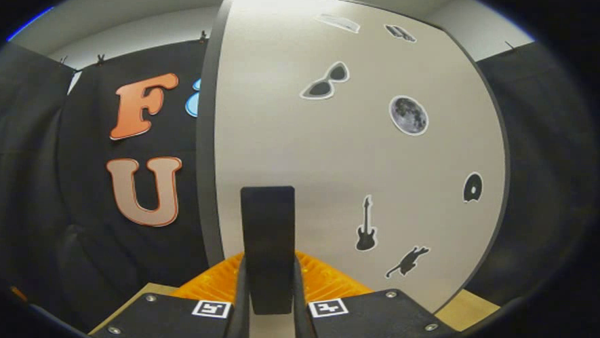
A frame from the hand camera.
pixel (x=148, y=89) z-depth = 63 cm.
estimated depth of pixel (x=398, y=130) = 19 cm.
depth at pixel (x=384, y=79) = 19 cm.
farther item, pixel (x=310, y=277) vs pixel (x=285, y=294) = Pixel (x=285, y=294).
